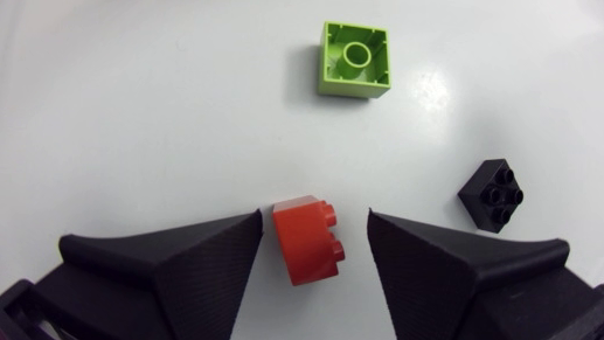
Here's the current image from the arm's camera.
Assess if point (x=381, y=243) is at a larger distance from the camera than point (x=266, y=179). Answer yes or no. no
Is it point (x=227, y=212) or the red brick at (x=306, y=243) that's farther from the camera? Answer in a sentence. Point (x=227, y=212) sits farther back.
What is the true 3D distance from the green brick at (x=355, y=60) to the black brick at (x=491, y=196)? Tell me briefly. approx 10.3 cm
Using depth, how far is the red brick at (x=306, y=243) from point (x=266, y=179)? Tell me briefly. Roughly 4.3 cm.
